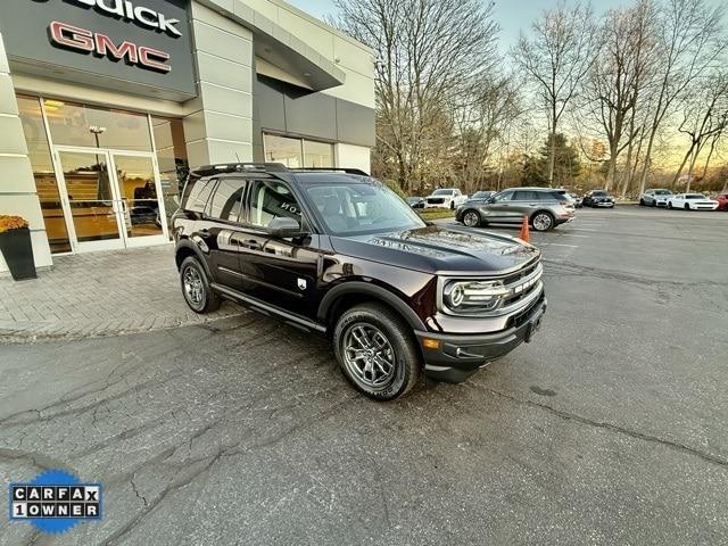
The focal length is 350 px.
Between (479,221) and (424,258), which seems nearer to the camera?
(424,258)

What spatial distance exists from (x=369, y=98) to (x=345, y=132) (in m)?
2.11

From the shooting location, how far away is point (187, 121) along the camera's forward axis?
9.45 m

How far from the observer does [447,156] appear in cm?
2569

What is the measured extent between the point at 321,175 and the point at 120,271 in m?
5.76

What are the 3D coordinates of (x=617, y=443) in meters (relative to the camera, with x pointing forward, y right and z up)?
(2.40, 1.75, -1.18)

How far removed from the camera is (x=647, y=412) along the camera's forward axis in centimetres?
273

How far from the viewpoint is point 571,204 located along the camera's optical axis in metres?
13.7

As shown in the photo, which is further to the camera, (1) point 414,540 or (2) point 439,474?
(2) point 439,474

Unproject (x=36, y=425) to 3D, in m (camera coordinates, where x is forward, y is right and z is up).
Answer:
(2.60, -2.45, -1.15)

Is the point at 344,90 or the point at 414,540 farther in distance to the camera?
the point at 344,90

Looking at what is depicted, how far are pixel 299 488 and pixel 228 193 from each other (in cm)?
329

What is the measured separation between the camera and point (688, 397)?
293 cm

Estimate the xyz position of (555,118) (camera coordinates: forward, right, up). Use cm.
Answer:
(3659, 2024, 1627)

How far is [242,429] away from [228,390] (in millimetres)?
597

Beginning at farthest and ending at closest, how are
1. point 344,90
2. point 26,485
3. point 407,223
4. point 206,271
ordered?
point 344,90, point 206,271, point 407,223, point 26,485

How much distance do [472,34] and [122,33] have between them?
63.2 feet

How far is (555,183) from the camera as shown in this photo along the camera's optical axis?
4881 centimetres

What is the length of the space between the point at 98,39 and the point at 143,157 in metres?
2.97

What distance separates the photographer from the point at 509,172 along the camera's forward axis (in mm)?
48750

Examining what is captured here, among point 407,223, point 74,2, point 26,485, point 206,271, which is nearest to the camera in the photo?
point 26,485

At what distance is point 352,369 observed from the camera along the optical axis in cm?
303

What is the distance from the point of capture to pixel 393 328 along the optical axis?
264 centimetres
